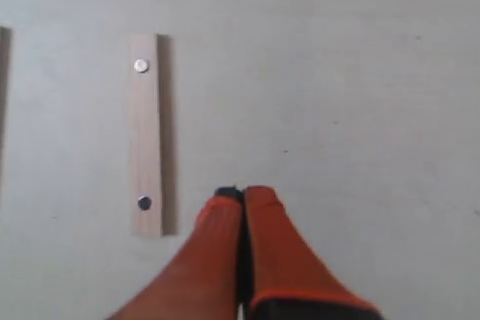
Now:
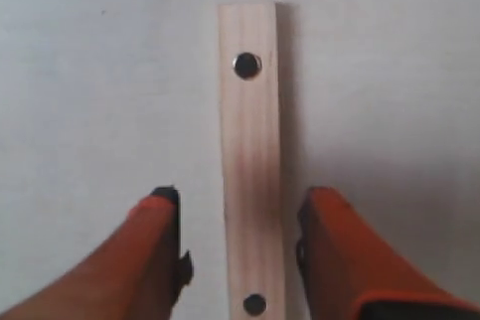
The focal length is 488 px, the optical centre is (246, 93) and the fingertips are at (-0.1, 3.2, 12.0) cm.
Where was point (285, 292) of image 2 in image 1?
[162, 200]
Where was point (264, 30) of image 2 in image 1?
[150, 48]
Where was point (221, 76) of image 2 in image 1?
[127, 72]
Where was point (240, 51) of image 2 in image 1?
[137, 59]
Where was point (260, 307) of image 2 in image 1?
[148, 205]
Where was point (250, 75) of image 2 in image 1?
[142, 72]
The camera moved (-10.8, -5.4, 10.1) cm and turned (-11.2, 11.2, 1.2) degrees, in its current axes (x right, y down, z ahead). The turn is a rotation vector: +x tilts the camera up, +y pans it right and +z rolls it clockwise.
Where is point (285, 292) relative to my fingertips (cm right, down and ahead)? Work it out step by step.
Same point in image 1: (162, 200)
Lens distortion: small
With the camera's turn undone = (162, 200) rotated by (11.2, -11.2, -1.2) degrees = (64, 109)
Shift in x = 64 - 285 = -221 px
Pixels from centre = 64 - 246 = -182 px
Depth = (focal length × move right - pixels from centre × move ahead) / shift = (488 × (-10.8) - (-182) × 10.1) / (-221) = (-5270.4 - (-1838.2)) / (-221) = -3432.2 / (-221) = 15.5 cm
Right of the camera = (x - centre x) × depth / focal length = (285 - 246) × 15.5 / 488 = 1.2 cm
Down from the camera = (y - centre y) × depth / focal length = (292 - 93) × 15.5 / 488 = 6.3 cm
From the fingertips = (right, down, depth) - fingertips = (1.2, 6.3, 15.5) - (-0.1, 3.2, 12.0) = (1.3, 3.1, 3.5) cm
Between the fingers? no
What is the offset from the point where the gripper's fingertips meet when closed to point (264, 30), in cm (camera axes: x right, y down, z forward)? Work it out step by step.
Same point in image 1: (150, 48)
Lens distortion: small
With the camera's turn undone = (150, 48) rotated by (11.2, -11.2, -1.2) degrees = (37, -54)
Shift in x = 37 - 264 = -227 px
Pixels from centre = 37 - 246 = -209 px
Depth = (focal length × move right - pixels from centre × move ahead) / shift = (488 × (-10.8) - (-209) × 10.1) / (-227) = (-5270.4 - (-2110.9)) / (-227) = -3159.5 / (-227) = 13.9 cm
Right of the camera = (x - centre x) × depth / focal length = (264 - 246) × 13.9 / 488 = 0.5 cm
Down from the camera = (y - centre y) × depth / focal length = (30 - 93) × 13.9 / 488 = -1.8 cm
From the fingertips = (right, down, depth) - fingertips = (0.5, -1.8, 13.9) - (-0.1, 3.2, 12.0) = (0.6, -5.0, 1.9) cm
Between the fingers? no
